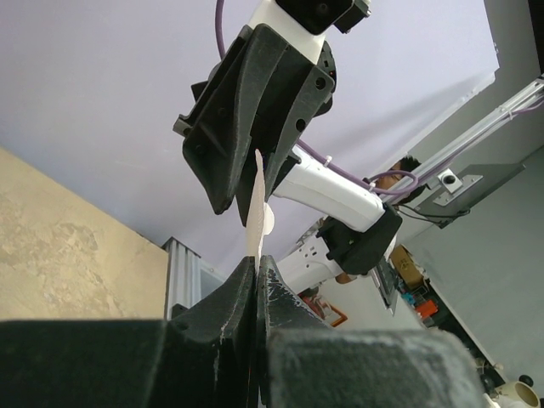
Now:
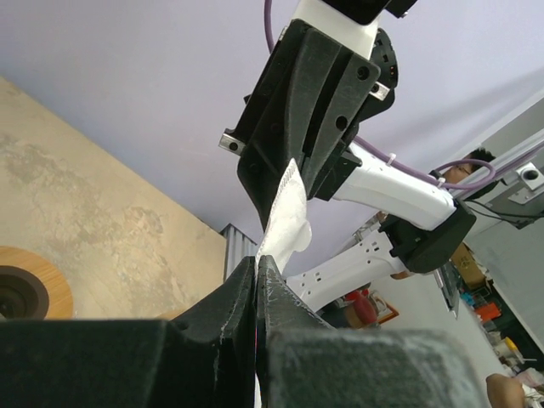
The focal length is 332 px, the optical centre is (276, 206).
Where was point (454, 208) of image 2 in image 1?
[383, 211]
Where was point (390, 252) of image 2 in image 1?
[327, 255]
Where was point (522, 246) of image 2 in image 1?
[452, 246]
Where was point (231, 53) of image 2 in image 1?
[166, 65]
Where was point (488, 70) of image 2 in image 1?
[408, 86]
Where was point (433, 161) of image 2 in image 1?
[365, 169]
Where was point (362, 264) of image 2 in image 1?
[301, 269]
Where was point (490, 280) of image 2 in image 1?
[427, 279]
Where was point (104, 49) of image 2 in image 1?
[24, 56]
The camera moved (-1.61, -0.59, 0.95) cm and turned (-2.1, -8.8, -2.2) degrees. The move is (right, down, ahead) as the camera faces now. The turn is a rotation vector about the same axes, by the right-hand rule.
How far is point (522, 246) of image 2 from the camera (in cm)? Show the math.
Match in image 1: (452, 246)
Lens distortion: small
Corrected for the turn = (452, 246) rotated by (2.1, 8.8, 2.2) degrees = (521, 246)
Parallax in x = 521 − 522 = -1 px, too small to triangulate
Depth by eye ≈ 276.2 cm
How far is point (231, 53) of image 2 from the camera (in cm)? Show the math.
Match in image 1: (166, 65)
Lens distortion: small
Corrected for the turn = (166, 65) rotated by (2.1, 8.8, 2.2) degrees = (224, 53)
Parallax in x = 224 − 231 = -7 px, too small to triangulate
Depth by eye ≈ 62.2 cm
